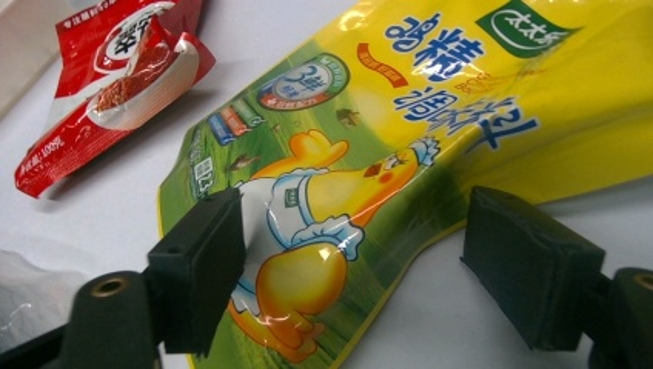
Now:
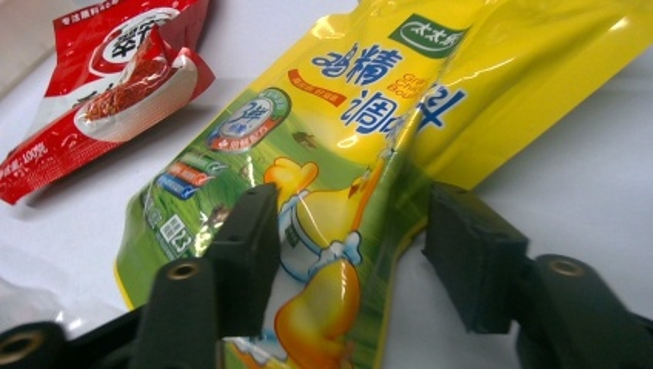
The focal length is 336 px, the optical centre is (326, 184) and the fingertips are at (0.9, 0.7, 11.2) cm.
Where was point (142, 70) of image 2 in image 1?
[146, 58]
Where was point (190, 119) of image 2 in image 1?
[197, 102]
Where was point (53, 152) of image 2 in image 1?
[69, 145]
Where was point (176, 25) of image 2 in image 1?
[174, 15]
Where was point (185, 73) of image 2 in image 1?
[187, 57]
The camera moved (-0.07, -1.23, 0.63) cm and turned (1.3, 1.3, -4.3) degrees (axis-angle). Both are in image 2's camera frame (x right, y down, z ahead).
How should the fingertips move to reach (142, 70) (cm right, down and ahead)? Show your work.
In image 1: (146, 58)
Lens distortion: small
With the camera's turn undone = (146, 58) rotated by (-1.3, -1.3, 4.3) degrees = (147, 52)
Parallax in y = 52 − 70 = -18 px
Pixels from centre = 52 − 184 = -132 px
Depth = (focal length × move down − pixels from centre × move ahead) / parallax = (336 × (-1.23) − (-132) × 0.63) / (-18) = (-413.28 − (-83.16)) / (-18) = -330.12 / (-18) = 18.3 cm
Right of the camera = (x − centre x) × depth / focal length = (142 − 326) × 18.3 / 336 = -10.0 cm
Down from the camera = (y − centre y) × depth / focal length = (70 − 184) × 18.3 / 336 = -6.2 cm
From the fingertips = (right, down, depth) − fingertips = (-10.0, -6.2, 18.3) − (0.9, 0.7, 11.2) = (-10.9, -6.9, 7.1) cm
Between the fingers? no
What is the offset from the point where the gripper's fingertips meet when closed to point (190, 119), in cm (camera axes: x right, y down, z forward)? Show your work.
In image 1: (197, 102)
Lens distortion: small
With the camera's turn undone = (197, 102) rotated by (-1.3, -1.3, 4.3) degrees = (195, 100)
Parallax in y = 100 − 119 = -19 px
Pixels from centre = 100 − 184 = -84 px
Depth = (focal length × move down − pixels from centre × move ahead) / parallax = (336 × (-1.23) − (-84) × 0.63) / (-19) = (-413.28 − (-52.92)) / (-19) = -360.36 / (-19) = 19.0 cm
Right of the camera = (x − centre x) × depth / focal length = (190 − 326) × 19.0 / 336 = -7.7 cm
Down from the camera = (y − centre y) × depth / focal length = (119 − 184) × 19.0 / 336 = -3.7 cm
From the fingertips = (right, down, depth) − fingertips = (-7.7, -3.7, 19.0) − (0.9, 0.7, 11.2) = (-8.6, -4.4, 7.8) cm
Between the fingers? no
